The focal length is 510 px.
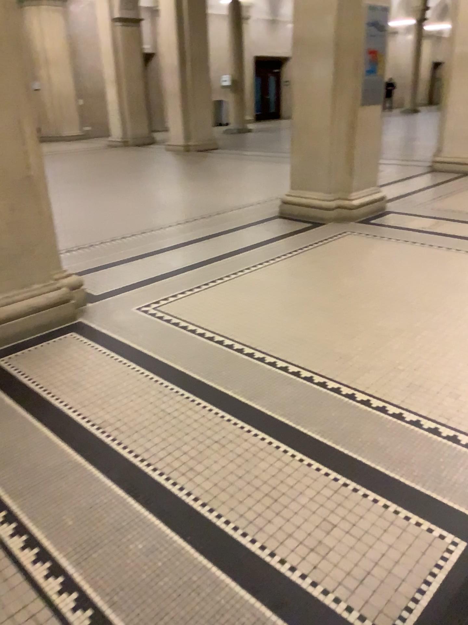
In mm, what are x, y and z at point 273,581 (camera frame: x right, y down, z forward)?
(117, 805, 1507)

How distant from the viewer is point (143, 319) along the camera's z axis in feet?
10.9

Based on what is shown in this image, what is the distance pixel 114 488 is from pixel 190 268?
2.54 meters

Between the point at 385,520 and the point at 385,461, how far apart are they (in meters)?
0.30

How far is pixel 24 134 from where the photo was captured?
9.73 ft

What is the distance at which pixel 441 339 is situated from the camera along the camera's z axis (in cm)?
291

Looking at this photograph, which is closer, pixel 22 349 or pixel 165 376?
pixel 165 376

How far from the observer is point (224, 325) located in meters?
3.22

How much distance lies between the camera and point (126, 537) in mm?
1691

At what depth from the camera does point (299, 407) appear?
236cm

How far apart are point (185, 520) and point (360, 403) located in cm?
102

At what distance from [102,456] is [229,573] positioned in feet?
2.52

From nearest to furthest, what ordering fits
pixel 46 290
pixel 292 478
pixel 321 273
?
pixel 292 478, pixel 46 290, pixel 321 273

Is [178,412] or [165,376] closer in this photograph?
[178,412]

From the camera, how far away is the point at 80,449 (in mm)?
2123

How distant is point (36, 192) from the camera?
10.4 ft

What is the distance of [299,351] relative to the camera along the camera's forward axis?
112 inches

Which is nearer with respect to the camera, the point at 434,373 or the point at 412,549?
the point at 412,549

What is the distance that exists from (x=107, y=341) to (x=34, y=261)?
73 centimetres

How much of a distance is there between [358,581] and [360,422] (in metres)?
0.81

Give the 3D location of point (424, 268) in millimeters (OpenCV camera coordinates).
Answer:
(1505, -292, 4051)

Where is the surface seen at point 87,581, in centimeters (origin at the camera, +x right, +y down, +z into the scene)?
(-43, 82, 154)

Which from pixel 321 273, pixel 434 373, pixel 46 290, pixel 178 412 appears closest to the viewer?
pixel 178 412
